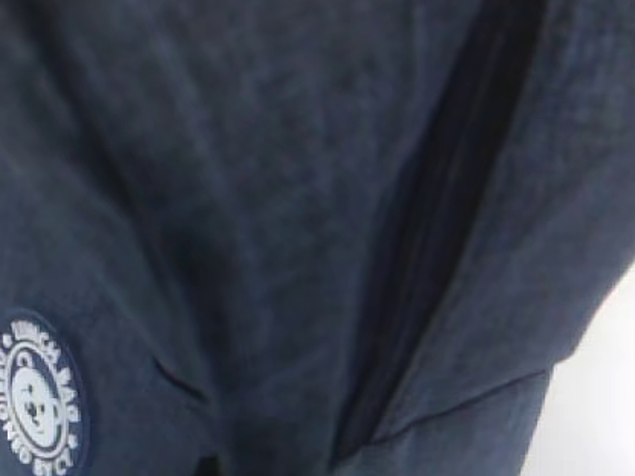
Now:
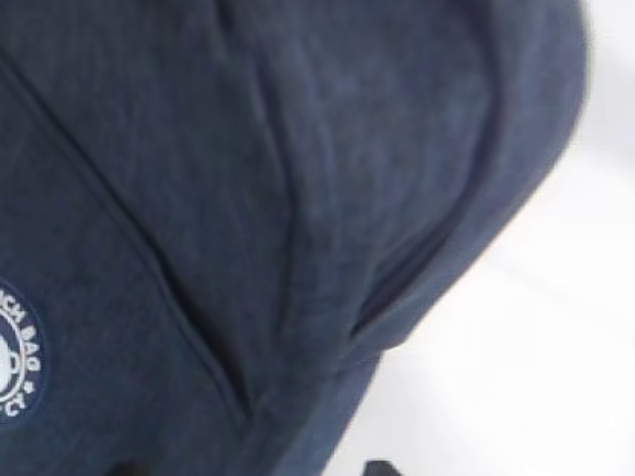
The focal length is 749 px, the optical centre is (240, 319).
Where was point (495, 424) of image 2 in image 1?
out of view
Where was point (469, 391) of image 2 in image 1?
out of view
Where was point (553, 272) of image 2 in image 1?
out of view
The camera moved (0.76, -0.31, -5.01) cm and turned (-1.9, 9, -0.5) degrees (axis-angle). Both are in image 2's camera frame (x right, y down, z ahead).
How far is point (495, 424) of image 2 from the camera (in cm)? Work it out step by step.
In image 1: out of view, so can't triangulate
Depth ≈ 30.5 cm
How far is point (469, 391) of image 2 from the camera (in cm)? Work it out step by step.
In image 1: out of view, so can't triangulate
Depth ≈ 31.0 cm
